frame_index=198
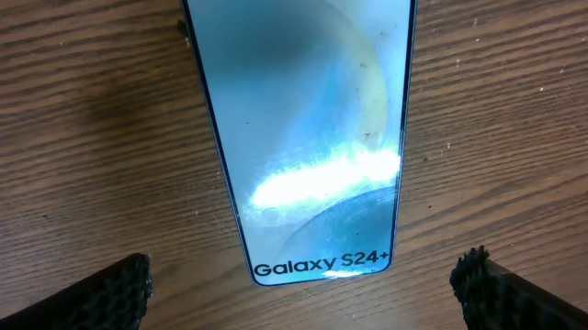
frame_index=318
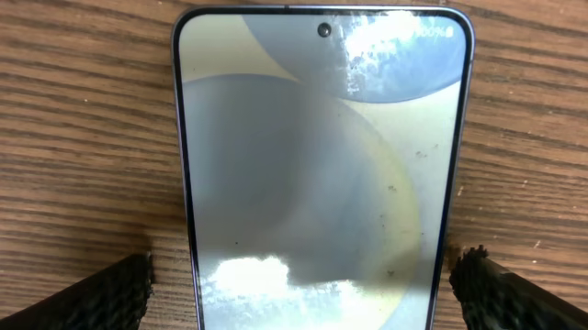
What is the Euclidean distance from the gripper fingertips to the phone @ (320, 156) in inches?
1.5 in.
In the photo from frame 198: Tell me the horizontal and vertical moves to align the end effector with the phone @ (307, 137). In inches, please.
0.2 in to the right, 1.2 in up.
